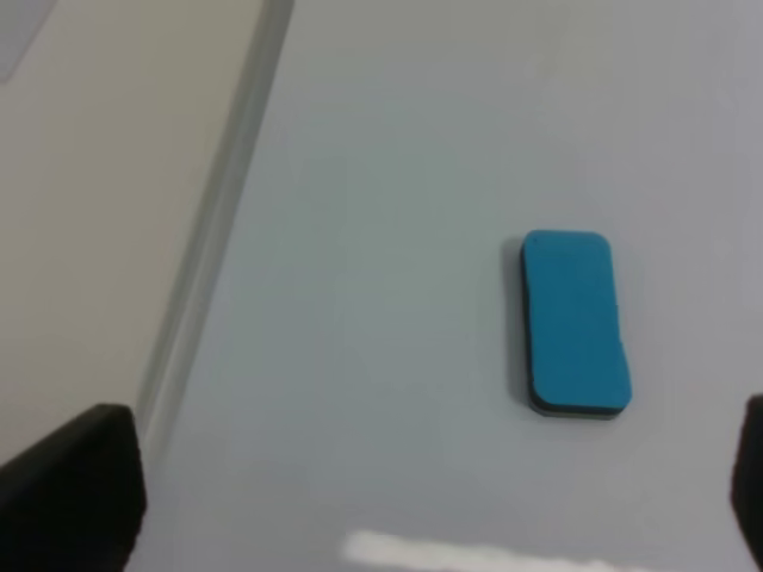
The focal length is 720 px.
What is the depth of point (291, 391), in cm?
38.0
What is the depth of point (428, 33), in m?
0.505
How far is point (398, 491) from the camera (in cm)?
35.4
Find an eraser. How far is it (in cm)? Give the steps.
Pixel: (575, 323)
Opposite edges: (570, 231), (581, 416)
Apparent size = √((581 − 570)² + (416 − 231)²) = 185 px
Physical size ≈ 10.3 cm
Depth = focal length × physical size / apparent size = 720 × 10.3 / 185 = 40.1 cm
